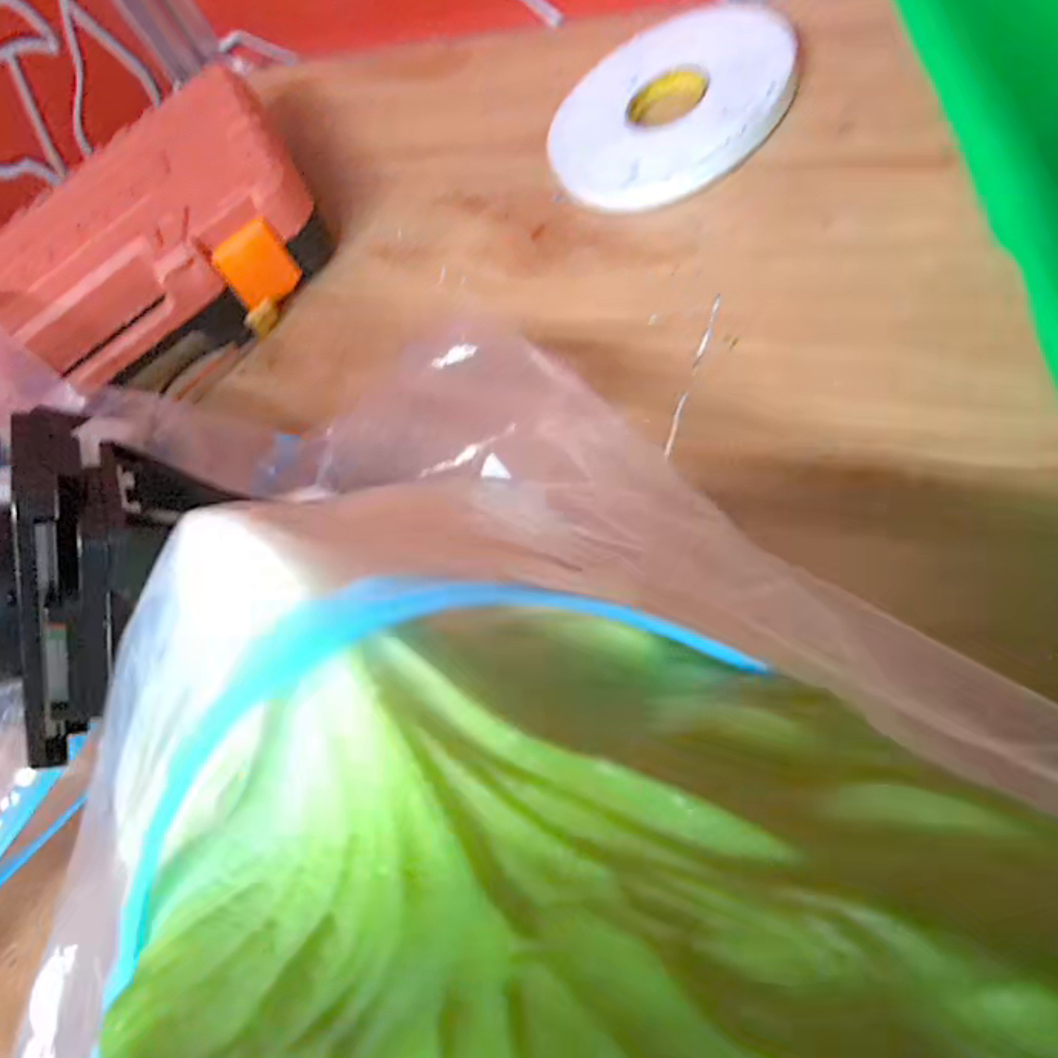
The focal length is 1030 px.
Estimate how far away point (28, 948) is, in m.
0.410
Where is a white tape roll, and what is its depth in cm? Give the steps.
Location: (673, 109)
Endpoints: (559, 180), (794, 35)
Span in the image = √((794 - 559)² + (180 - 35)²) = 276 px
Actual span ≈ 12.4 cm
Distance = focal length · actual span / span in the image = 1030 · 12.4 / 276 = 46.3 cm
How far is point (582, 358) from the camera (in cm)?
44.3
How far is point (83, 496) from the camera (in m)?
0.338
